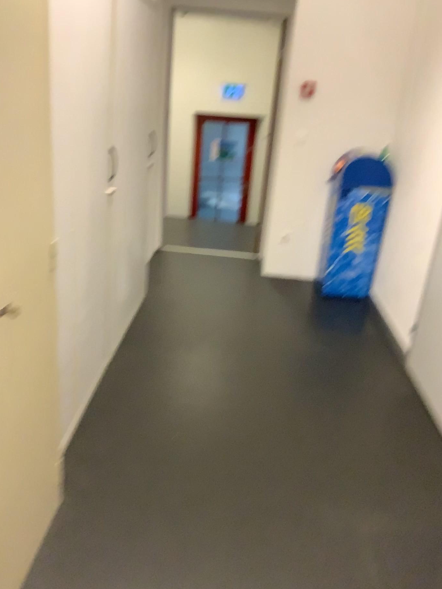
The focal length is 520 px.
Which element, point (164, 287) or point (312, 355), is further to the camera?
point (164, 287)

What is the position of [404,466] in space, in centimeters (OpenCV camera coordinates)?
(80, 75, 227)

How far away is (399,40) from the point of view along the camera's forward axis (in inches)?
148

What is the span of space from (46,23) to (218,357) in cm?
206

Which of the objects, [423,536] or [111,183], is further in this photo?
[111,183]

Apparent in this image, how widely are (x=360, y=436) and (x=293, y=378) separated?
55 cm

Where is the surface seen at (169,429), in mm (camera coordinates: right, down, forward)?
(-232, 613, 2364)

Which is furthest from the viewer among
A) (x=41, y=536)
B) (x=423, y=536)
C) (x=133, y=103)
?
(x=133, y=103)

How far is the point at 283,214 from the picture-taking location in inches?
168

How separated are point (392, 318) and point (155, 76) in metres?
2.58

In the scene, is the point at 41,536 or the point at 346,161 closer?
the point at 41,536

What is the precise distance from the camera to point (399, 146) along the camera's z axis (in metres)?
3.80

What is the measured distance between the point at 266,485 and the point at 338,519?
0.99 ft

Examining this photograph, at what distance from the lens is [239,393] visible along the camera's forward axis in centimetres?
269

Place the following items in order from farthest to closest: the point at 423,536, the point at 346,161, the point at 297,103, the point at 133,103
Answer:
the point at 297,103, the point at 346,161, the point at 133,103, the point at 423,536

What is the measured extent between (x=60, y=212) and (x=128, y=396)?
3.92ft

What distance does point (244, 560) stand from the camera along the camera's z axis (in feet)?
5.67

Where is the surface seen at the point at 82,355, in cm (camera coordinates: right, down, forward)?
(-60, 26, 227)

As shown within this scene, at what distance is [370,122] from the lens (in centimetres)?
397

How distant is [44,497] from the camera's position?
5.64ft

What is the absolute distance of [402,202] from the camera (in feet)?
11.7

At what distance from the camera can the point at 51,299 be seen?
1.55m

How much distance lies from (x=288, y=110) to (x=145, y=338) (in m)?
2.15
